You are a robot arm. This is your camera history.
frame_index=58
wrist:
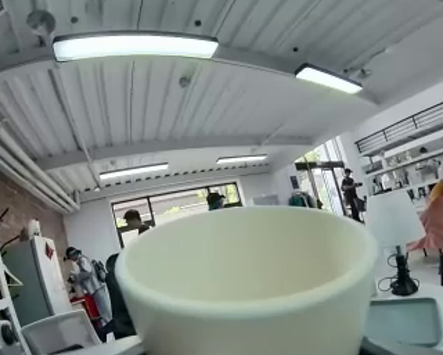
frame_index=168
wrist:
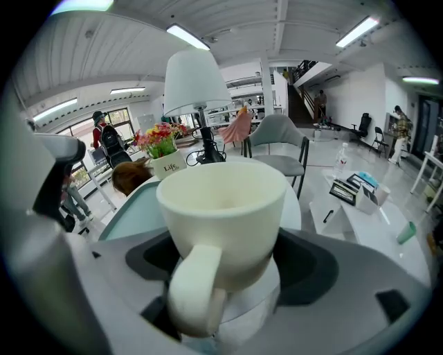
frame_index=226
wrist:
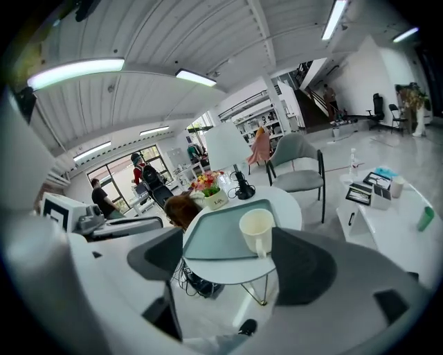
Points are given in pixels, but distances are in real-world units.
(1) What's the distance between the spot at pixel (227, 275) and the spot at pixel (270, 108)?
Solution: 373 centimetres
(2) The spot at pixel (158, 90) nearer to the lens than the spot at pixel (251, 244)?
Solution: No
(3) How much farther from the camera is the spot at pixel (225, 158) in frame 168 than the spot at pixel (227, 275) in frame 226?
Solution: 17 centimetres
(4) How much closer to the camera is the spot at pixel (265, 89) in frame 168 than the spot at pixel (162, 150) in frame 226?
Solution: 196 centimetres
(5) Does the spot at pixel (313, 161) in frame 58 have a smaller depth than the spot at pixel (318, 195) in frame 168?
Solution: No
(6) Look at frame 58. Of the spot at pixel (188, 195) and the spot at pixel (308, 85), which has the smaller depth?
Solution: The spot at pixel (308, 85)
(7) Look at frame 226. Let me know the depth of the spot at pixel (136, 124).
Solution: 238 centimetres
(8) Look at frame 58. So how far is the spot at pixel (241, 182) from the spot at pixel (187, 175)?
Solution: 136 centimetres
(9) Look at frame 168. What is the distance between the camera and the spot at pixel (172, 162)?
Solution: 34 centimetres
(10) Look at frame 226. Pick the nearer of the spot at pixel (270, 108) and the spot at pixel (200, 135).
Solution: The spot at pixel (270, 108)
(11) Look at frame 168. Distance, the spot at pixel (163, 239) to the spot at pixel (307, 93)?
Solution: 603 centimetres
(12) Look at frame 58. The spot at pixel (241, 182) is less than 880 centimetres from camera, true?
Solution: Yes
